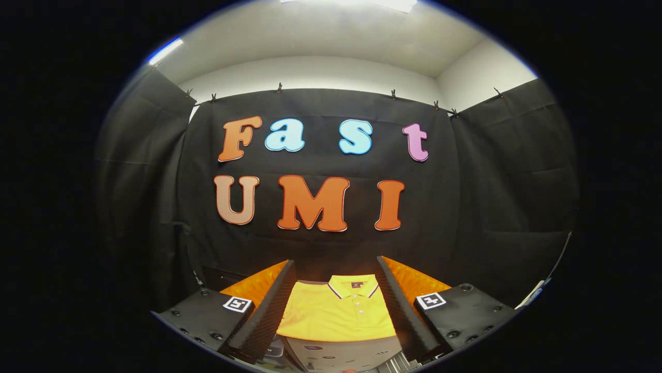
Operator: Is the spot at (247, 181) in front of the yellow polo shirt at (339, 311), as seen from the camera?
Robot: No
Operator: Does the spot at (227, 213) sit beyond the 20 in mark from the camera?
Robot: Yes
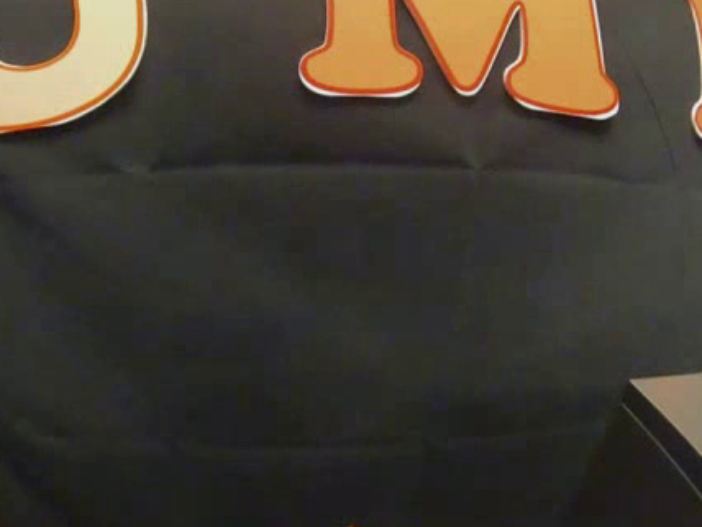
Operator: Is the spot at (392, 163) in front of the spot at (481, 388), as seen from the camera?
Robot: Yes
Operator: Does the spot at (320, 288) sit beyond the 40 in mark from the camera?
Robot: No
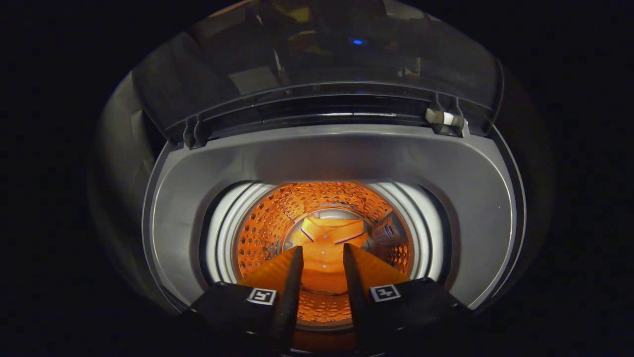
Operator: Is the spot at (435, 139) in front of the spot at (241, 138), as seen from the camera?
Robot: Yes
Operator: Does the spot at (347, 114) sit beyond the 7.1 in mark from the camera?
Robot: No
